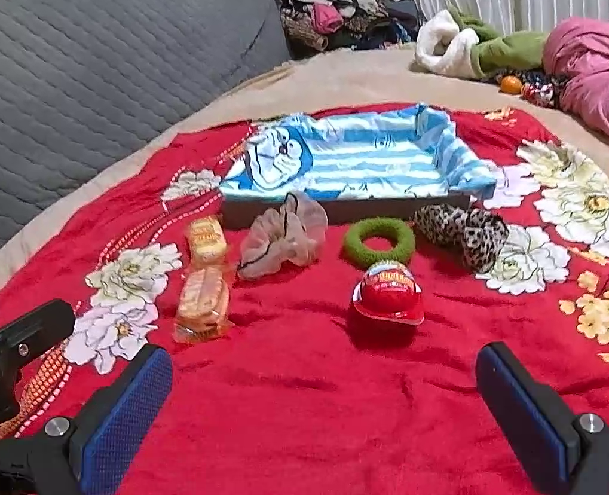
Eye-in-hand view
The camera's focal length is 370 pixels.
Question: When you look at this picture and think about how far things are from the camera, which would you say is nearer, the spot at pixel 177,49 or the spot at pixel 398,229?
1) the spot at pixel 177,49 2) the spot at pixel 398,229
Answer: 2

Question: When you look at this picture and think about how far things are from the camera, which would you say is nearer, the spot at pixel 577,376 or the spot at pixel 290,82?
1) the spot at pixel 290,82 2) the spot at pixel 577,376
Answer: 2

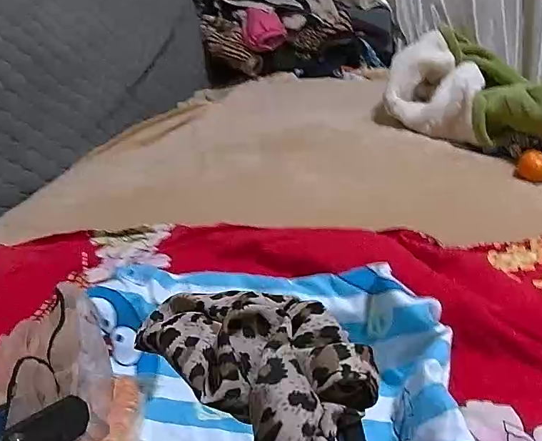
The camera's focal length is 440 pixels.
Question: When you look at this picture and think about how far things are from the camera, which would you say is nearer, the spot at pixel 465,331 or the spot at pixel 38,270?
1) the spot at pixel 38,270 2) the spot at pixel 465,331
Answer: 2

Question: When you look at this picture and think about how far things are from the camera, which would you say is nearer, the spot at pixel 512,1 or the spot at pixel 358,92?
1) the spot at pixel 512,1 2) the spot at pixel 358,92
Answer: 2

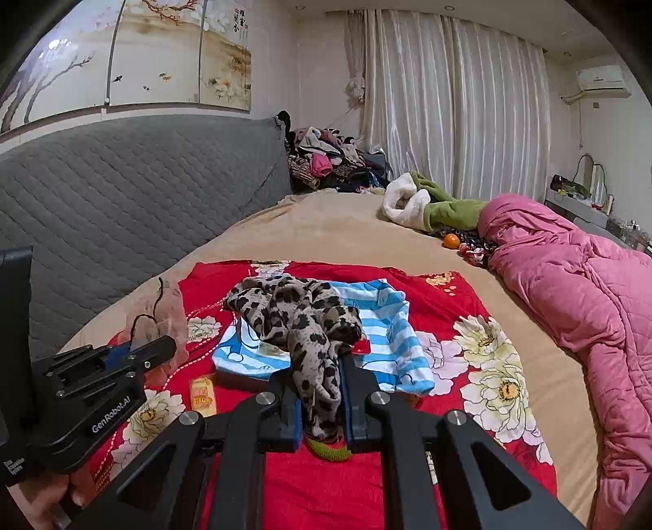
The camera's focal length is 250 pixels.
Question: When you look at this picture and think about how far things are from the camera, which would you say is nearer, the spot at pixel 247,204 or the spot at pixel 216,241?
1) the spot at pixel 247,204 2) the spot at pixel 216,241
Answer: 2

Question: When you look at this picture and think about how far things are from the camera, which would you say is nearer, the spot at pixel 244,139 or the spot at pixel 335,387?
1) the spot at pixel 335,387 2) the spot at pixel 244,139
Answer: 1

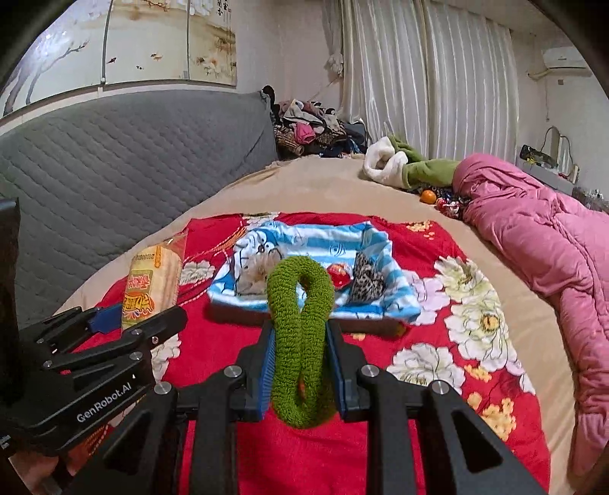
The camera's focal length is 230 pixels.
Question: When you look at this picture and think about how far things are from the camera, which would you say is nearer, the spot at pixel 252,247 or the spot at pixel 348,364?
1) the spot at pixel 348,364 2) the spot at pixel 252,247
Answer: 1

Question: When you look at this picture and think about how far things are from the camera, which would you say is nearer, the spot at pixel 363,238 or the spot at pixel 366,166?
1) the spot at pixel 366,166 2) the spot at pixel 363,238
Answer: 2

